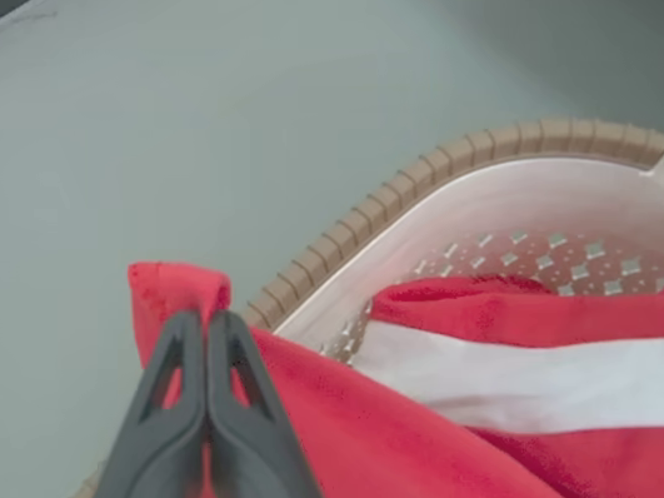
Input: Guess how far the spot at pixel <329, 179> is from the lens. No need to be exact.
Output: The spot at pixel <329, 179> has a depth from the camera of 0.40 m.
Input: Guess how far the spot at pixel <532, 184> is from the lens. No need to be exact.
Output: The spot at pixel <532, 184> has a depth from the camera of 0.22 m.
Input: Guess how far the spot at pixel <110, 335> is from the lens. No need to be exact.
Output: The spot at pixel <110, 335> has a depth from the camera of 0.36 m.
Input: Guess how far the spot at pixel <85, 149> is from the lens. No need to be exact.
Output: The spot at pixel <85, 149> has a depth from the camera of 0.42 m.
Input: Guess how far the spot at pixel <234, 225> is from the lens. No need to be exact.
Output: The spot at pixel <234, 225> has a depth from the camera of 0.39 m.
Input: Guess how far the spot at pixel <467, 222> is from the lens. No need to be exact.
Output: The spot at pixel <467, 222> has a depth from the camera of 0.24 m.
